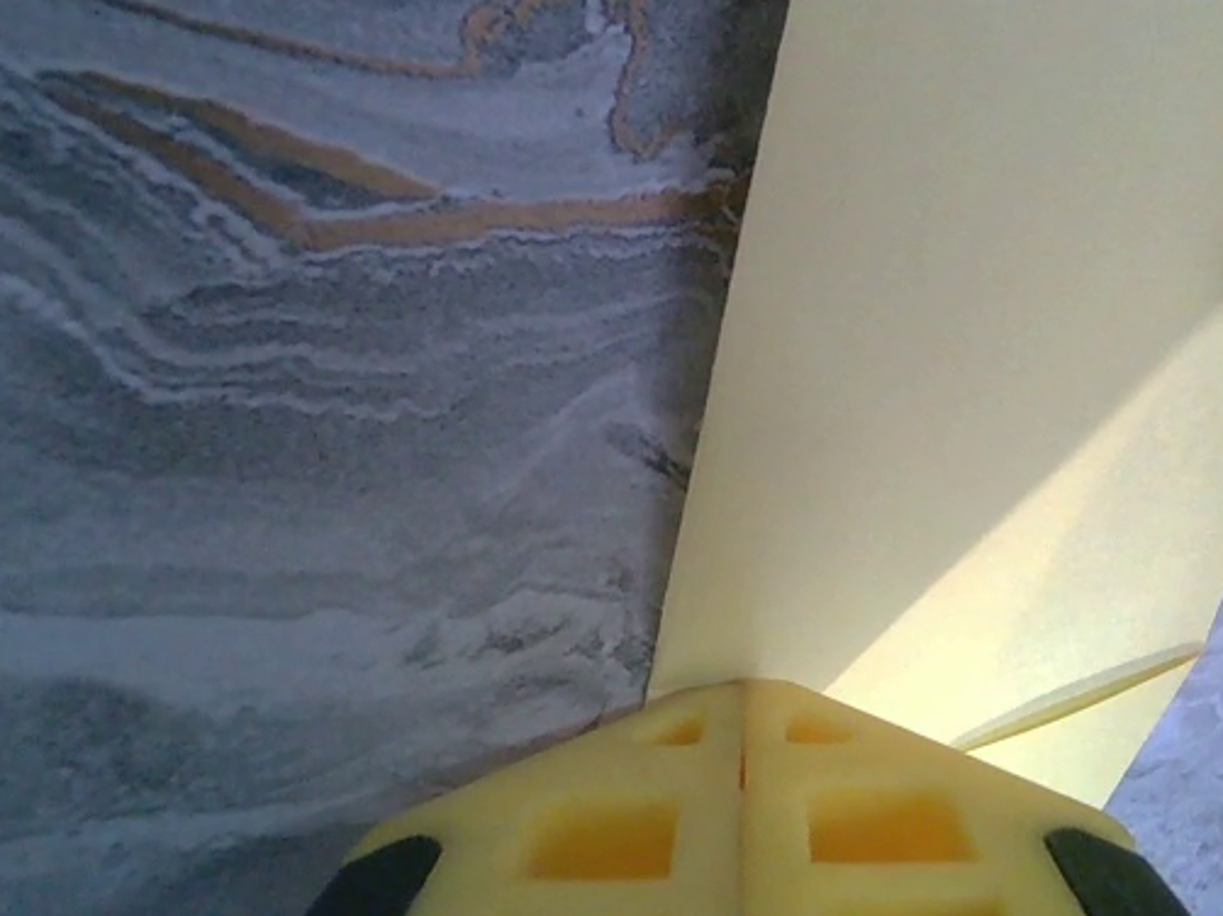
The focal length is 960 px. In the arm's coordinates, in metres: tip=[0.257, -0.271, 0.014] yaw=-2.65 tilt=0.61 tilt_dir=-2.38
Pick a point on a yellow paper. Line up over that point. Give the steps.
Yellow paper: pixel (1117, 59)
Spot straight below the gripper: (727, 729)
Gap right in the picture ≈ 0.043 m
Gap up in the picture ≈ 0.063 m
Picture right, in the arm's axes = (cos(yaw), sin(yaw)) = (cos(-2.65), sin(-2.65)) = (-0.882, -0.472)
Picture up, in the arm's axes = (-sin(yaw), cos(yaw)) = (0.472, -0.882)
Move = gap right × picture right + gap up × picture up = 0.043 × (-0.882, -0.472) + 0.063 × (0.472, -0.882) = (-0.008, -0.076) m
Target = tip + move = (0.257, -0.271) + (-0.008, -0.076) = (0.249, -0.347) m
Distance to move = √((-0.008)² + (-0.076)²) = 0.076 m
Lined up to begin with (within 0.02 m)? 0.076 ≥ 0.02, so no
